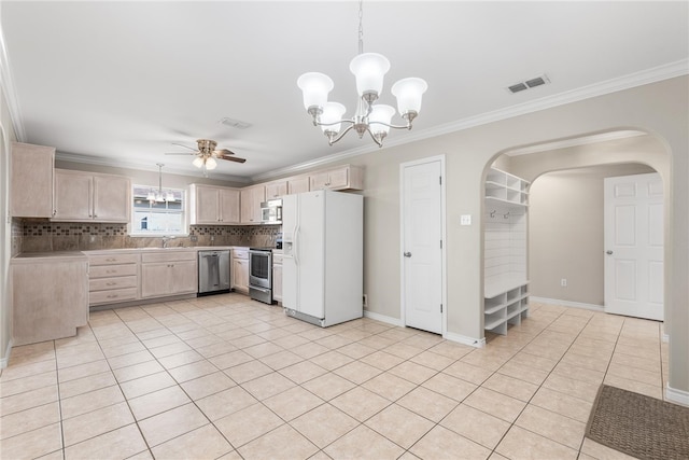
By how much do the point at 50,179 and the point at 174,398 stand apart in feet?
10.4

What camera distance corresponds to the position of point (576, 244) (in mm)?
5199

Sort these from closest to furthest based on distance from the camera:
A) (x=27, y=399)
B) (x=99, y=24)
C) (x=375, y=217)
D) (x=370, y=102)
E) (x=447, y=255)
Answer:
1. (x=370, y=102)
2. (x=99, y=24)
3. (x=27, y=399)
4. (x=447, y=255)
5. (x=375, y=217)

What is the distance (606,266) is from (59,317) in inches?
291

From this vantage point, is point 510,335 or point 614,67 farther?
point 510,335

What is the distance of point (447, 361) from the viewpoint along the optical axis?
10.0 feet

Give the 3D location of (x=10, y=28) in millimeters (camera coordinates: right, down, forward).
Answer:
(-2110, -1271, 1989)

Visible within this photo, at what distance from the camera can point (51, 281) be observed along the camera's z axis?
364cm

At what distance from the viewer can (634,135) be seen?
3926 mm

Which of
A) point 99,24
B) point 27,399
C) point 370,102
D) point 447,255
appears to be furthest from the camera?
point 447,255

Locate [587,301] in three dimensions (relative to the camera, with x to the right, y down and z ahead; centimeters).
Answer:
(391, 114, 507)

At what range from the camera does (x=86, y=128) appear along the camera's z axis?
3900 millimetres

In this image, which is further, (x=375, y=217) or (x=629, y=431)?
(x=375, y=217)

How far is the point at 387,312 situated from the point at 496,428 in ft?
7.76

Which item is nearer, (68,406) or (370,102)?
(370,102)

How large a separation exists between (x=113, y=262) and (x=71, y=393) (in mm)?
3162

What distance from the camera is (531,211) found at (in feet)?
18.7

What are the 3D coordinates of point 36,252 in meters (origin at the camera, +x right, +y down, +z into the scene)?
(-4.49, 0.33, 4.59)

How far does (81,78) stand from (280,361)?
3.01 metres

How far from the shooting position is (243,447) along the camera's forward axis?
1.83 metres

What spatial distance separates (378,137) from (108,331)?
13.5 feet

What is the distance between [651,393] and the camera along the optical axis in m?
2.46

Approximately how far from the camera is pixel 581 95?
2.75 metres
